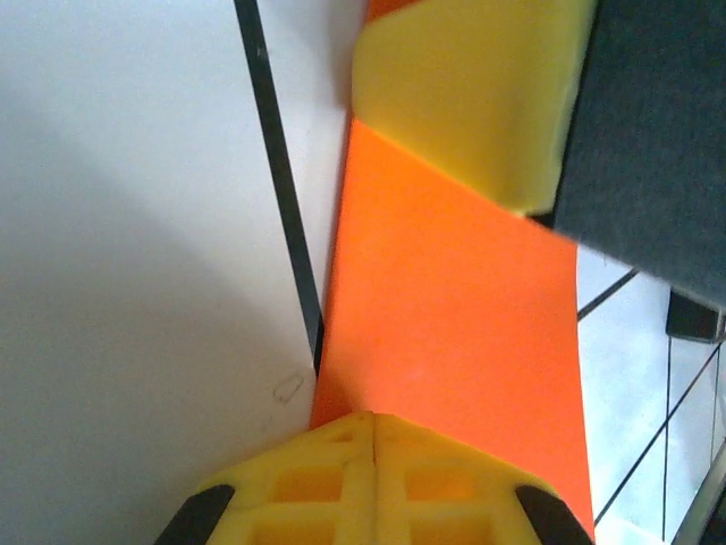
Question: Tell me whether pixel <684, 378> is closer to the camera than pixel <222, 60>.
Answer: No

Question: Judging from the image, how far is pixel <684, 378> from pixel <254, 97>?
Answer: 28.6 centimetres

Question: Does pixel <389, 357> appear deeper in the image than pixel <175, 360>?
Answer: Yes

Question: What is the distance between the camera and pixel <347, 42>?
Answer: 8.0 centimetres

